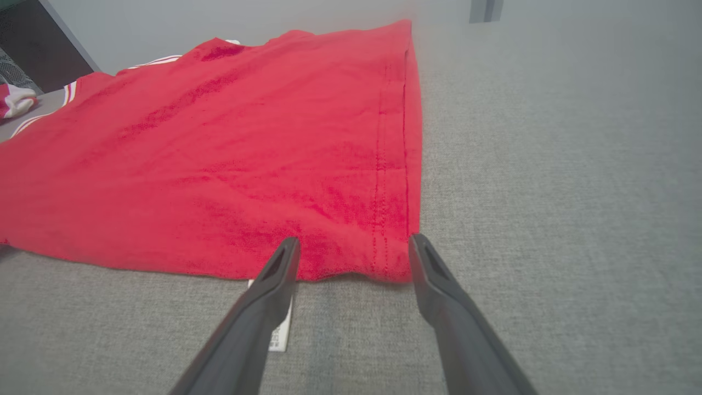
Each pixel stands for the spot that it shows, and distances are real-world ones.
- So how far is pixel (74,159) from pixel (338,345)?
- 25.7cm
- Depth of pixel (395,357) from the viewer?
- 10.4cm
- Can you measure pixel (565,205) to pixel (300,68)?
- 23.5cm
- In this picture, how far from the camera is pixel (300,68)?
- 25.0cm
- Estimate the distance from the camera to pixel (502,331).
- 10.8cm
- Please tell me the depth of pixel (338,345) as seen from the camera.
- 10.9cm
